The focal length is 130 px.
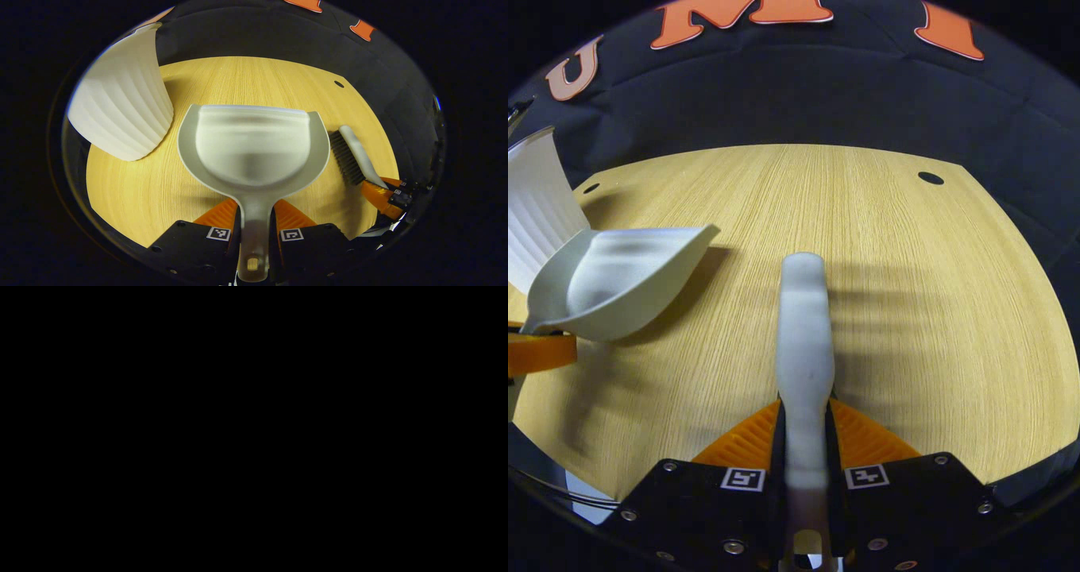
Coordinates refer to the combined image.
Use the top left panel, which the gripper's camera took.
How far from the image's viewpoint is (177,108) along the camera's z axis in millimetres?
230

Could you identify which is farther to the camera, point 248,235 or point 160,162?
point 160,162

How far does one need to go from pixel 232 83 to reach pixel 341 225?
1.441 ft

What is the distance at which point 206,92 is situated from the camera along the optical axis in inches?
10.40

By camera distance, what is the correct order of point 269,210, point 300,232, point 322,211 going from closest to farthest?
point 300,232 → point 269,210 → point 322,211

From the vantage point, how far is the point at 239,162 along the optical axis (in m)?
0.177

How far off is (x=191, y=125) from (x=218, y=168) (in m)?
0.084

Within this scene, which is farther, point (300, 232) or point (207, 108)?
point (207, 108)

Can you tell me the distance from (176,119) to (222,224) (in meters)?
0.229

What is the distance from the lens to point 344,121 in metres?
0.273

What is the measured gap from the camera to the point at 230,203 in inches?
4.55

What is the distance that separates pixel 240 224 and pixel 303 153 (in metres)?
0.145

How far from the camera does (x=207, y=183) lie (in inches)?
5.22

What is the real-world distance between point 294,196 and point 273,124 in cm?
13.2

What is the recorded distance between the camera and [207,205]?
0.156 m

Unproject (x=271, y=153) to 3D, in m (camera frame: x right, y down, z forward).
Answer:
(0.026, 0.014, 0.185)

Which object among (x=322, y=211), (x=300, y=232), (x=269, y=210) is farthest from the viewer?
(x=322, y=211)

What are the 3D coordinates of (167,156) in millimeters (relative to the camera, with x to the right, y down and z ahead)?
(-147, 23, 181)

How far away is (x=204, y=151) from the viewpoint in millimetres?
177

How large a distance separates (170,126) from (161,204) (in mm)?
164

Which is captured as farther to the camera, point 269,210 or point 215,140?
point 215,140

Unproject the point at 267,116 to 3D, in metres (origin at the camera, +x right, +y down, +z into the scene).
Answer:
(0.023, -0.050, 0.191)

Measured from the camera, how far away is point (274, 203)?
113mm
